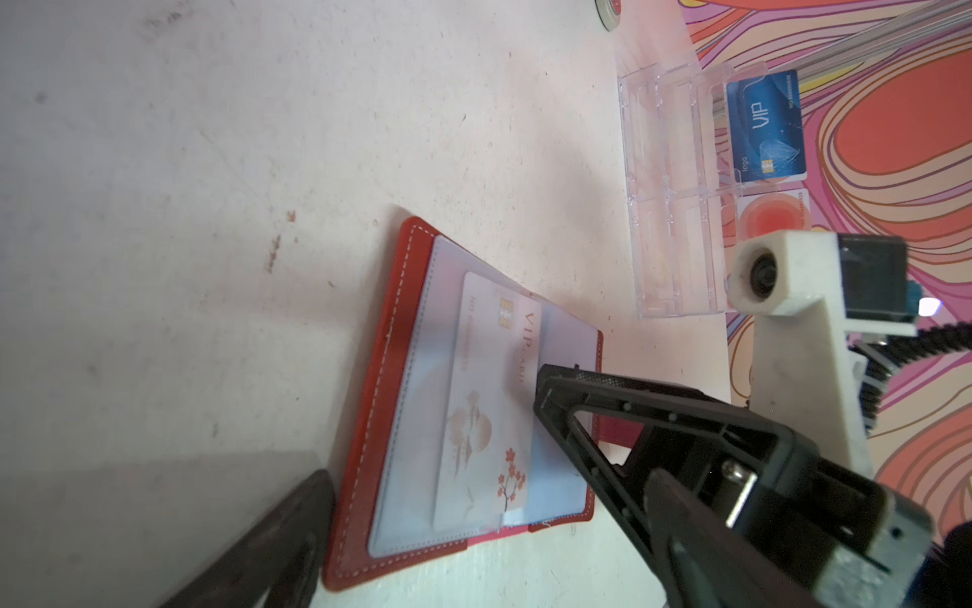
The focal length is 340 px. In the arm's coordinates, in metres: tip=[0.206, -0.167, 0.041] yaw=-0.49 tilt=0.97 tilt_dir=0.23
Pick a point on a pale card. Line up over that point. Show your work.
Pale card: pixel (484, 421)
Spot straight below the gripper: (423, 469)
Gap right in the image: about 0.028 m
Gap up in the image: about 0.011 m
Image right, in the arm's axes = (cos(yaw), sin(yaw)) = (cos(-0.49), sin(-0.49)) = (0.882, -0.471)
Image up, in the arm's axes = (-sin(yaw), cos(yaw)) = (0.471, 0.882)
Move = gap right * image right + gap up * image up = 0.028 * (0.882, -0.471) + 0.011 * (0.471, 0.882) = (0.030, -0.003) m
Target = tip + move = (0.206, -0.167) + (0.030, -0.003) = (0.236, -0.170) m
Distance to move = sqrt(0.030^2 + (-0.003)^2) = 0.030 m
Lined up to begin with (within 0.02 m)? 0.030 >= 0.02, so no
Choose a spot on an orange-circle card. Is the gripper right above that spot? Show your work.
Orange-circle card: pixel (767, 216)
Spot straight below the gripper: (423, 469)
Gap right in the image: about 0.291 m
Gap up in the image: about 0.135 m
Image right, in the arm's axes = (cos(yaw), sin(yaw)) = (cos(-0.49), sin(-0.49)) = (0.882, -0.471)
Image up, in the arm's axes = (-sin(yaw), cos(yaw)) = (0.471, 0.882)
Move = gap right * image right + gap up * image up = 0.291 * (0.882, -0.471) + 0.135 * (0.471, 0.882) = (0.320, -0.018) m
Target = tip + move = (0.206, -0.167) + (0.320, -0.018) = (0.526, -0.185) m
Distance to move = sqrt(0.320^2 + (-0.018)^2) = 0.321 m
Lined up (within 0.02 m)? 0.321 >= 0.02, so no
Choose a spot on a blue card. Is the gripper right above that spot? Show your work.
Blue card: pixel (765, 125)
Spot straight below the gripper: (423, 469)
Gap right in the image: about 0.291 m
Gap up in the image: about 0.209 m
Image right, in the arm's axes = (cos(yaw), sin(yaw)) = (cos(-0.49), sin(-0.49)) = (0.882, -0.471)
Image up, in the arm's axes = (-sin(yaw), cos(yaw)) = (0.471, 0.882)
Move = gap right * image right + gap up * image up = 0.291 * (0.882, -0.471) + 0.209 * (0.471, 0.882) = (0.355, 0.047) m
Target = tip + move = (0.206, -0.167) + (0.355, 0.047) = (0.561, -0.120) m
Distance to move = sqrt(0.355^2 + 0.047^2) = 0.358 m
Lined up (within 0.02 m)? 0.358 >= 0.02, so no
